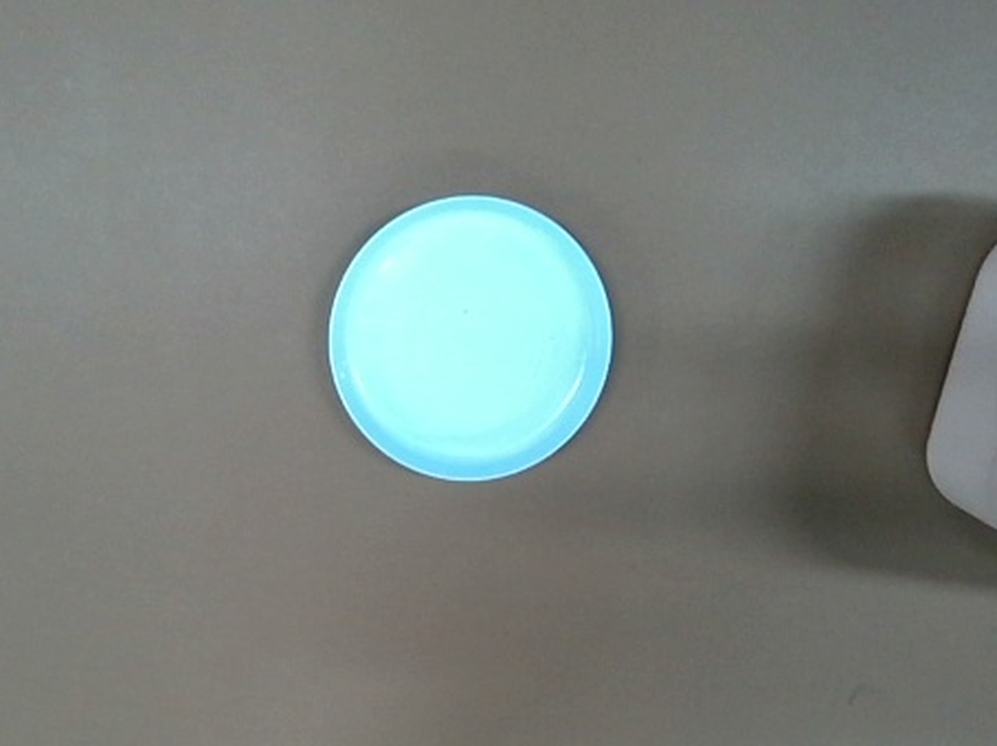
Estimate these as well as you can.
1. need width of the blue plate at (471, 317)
~18.4 cm.
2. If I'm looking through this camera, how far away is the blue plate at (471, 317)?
~56.5 cm.
